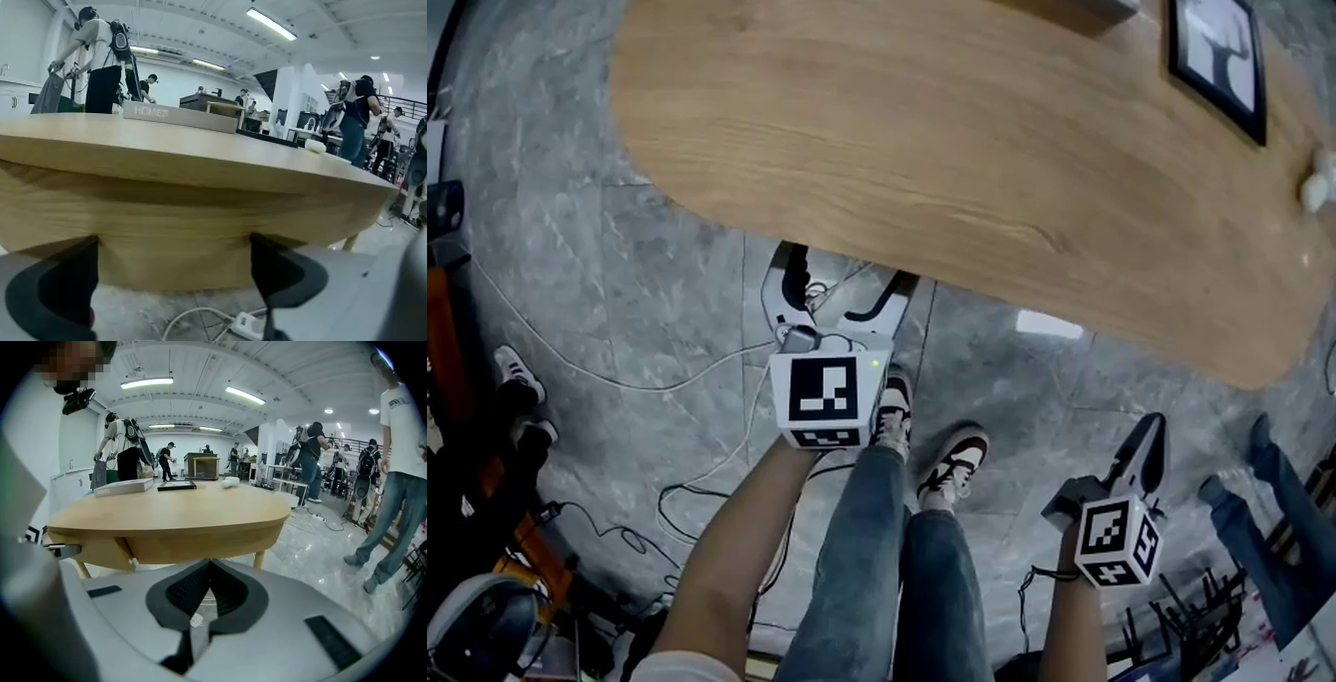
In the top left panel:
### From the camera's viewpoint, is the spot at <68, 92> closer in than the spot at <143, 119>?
No

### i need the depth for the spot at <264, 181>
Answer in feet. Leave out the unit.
0.3

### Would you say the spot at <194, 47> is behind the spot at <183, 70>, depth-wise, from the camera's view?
No

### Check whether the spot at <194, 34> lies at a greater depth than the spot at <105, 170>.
Yes

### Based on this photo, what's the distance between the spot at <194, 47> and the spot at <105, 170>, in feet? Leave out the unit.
18.3

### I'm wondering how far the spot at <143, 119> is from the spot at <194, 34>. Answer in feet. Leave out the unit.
15.5

